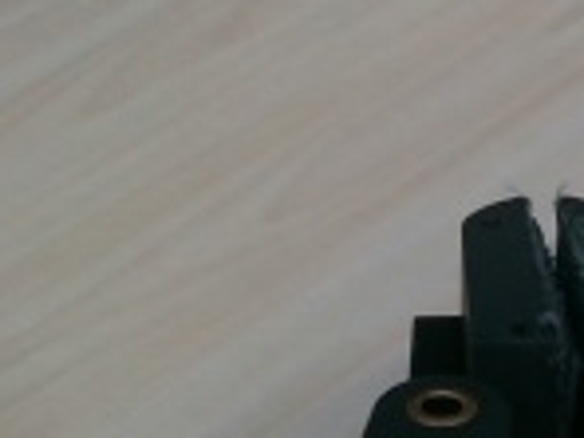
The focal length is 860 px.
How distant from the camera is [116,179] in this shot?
25.1cm

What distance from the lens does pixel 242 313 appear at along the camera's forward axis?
0.217m

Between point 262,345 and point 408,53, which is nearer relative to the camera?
point 262,345

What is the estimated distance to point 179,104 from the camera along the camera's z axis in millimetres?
262

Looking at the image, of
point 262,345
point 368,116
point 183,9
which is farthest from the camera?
point 183,9

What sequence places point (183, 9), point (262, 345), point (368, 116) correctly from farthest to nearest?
point (183, 9), point (368, 116), point (262, 345)

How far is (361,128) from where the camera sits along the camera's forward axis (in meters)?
0.241

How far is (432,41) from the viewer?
0.255m

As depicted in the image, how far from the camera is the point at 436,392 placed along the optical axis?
75 mm

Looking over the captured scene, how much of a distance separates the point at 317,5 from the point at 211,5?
0.114ft

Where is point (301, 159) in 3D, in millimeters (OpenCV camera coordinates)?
(4, -16, 240)

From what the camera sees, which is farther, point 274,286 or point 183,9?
point 183,9

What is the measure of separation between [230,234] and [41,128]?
74 mm

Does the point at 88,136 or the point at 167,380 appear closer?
the point at 167,380

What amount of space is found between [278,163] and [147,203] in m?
0.036

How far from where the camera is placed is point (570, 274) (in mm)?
93

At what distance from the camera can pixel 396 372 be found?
197 mm

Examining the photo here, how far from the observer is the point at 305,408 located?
0.198 m

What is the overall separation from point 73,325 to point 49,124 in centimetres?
7.1

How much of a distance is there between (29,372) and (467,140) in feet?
0.408

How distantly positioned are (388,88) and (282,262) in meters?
0.062

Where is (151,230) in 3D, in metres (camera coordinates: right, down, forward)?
(-0.035, 0.003, 0.238)

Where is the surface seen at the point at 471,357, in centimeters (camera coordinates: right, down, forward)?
(1.7, 1.3, 8.0)
